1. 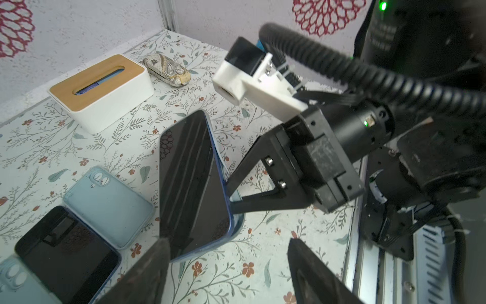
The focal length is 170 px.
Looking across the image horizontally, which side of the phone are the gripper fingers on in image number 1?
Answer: right
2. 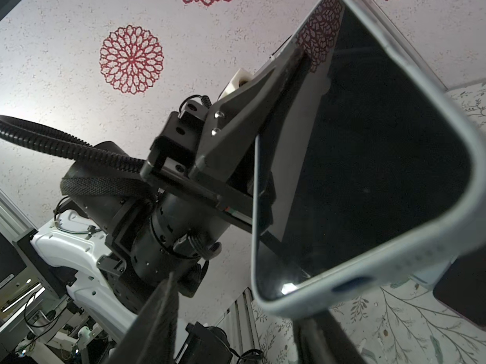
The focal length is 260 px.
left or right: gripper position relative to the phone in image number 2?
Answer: left
